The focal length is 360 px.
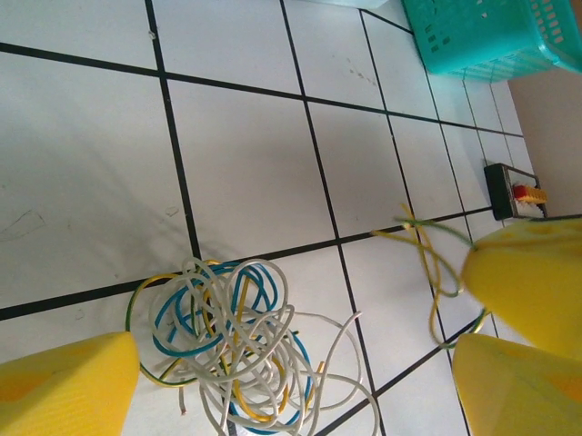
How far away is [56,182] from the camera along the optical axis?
139 millimetres

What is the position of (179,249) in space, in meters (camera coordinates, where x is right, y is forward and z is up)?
(-0.050, 0.165, -0.013)

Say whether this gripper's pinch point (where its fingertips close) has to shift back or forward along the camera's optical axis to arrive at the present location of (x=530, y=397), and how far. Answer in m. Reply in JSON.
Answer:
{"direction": "back", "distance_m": 0.028}

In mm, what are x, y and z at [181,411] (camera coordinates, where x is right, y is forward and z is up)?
(-46, 150, -81)

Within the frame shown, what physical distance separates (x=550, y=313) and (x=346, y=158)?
0.180 metres

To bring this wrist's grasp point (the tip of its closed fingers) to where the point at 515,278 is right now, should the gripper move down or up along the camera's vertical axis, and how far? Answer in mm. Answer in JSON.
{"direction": "up", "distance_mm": 17}

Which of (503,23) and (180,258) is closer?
(180,258)

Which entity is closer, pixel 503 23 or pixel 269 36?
pixel 269 36

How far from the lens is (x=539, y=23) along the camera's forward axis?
0.465 metres

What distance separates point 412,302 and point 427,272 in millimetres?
37

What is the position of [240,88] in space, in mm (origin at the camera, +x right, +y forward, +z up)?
(-29, 210, 77)

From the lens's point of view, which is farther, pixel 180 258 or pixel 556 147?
pixel 556 147

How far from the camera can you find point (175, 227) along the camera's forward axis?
6.54 inches

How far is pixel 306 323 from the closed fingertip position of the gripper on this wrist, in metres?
0.113

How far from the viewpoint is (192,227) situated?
172 mm

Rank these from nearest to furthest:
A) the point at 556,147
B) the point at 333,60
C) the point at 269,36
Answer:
the point at 269,36 < the point at 333,60 < the point at 556,147

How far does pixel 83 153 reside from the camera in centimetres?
14.8

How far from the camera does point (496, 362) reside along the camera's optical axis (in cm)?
7.6

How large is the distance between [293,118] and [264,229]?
0.264 feet

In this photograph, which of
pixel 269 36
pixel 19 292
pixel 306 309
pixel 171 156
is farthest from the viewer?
pixel 269 36

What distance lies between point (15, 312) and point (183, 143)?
9.9 centimetres

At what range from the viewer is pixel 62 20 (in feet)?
0.502

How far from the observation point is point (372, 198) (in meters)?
0.270

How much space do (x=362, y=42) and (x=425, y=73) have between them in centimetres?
10.7

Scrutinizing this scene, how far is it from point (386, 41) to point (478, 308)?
0.271 metres

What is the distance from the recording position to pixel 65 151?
0.143m

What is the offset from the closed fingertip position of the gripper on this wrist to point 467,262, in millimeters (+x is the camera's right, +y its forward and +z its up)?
(56, 21, 21)
